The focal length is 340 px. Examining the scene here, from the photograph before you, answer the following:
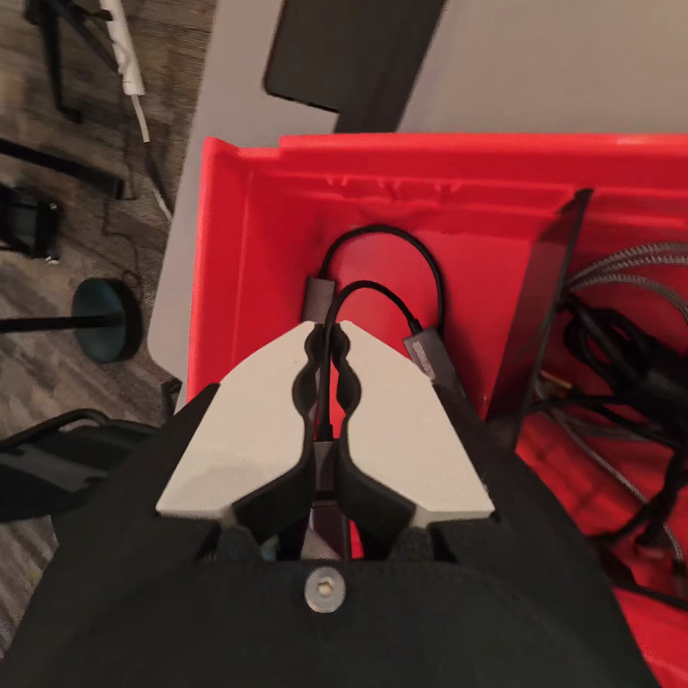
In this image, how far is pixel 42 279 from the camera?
1.656 m

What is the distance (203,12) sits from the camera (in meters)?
1.130

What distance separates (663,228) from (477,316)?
9.3 cm

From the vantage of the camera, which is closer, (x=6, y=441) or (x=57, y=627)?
(x=57, y=627)

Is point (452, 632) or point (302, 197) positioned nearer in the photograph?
point (452, 632)

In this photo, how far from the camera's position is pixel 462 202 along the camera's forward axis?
0.545ft

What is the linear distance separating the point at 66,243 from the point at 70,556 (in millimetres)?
2019

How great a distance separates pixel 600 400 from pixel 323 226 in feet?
0.638

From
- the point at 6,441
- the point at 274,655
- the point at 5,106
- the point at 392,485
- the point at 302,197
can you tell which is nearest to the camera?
the point at 274,655

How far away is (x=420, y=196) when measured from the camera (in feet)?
0.554

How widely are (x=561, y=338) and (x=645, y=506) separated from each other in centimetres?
10.0

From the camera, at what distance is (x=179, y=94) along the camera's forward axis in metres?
1.202

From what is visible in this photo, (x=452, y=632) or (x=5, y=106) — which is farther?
(x=5, y=106)

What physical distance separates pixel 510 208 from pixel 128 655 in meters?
0.188

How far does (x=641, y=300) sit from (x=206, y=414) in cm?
22.8

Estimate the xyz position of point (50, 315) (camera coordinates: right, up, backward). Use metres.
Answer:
(-1.507, 0.141, -1.659)

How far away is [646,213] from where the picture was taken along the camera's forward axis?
142mm

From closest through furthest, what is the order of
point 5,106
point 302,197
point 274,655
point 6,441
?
point 274,655 → point 302,197 → point 6,441 → point 5,106

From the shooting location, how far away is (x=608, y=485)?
0.207 m

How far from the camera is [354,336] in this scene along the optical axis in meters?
0.114

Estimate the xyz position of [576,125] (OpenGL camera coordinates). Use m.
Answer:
(0.129, 0.122, -0.200)

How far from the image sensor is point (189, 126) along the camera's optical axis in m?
1.202

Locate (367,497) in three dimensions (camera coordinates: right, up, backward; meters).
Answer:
(0.005, -0.031, -0.068)
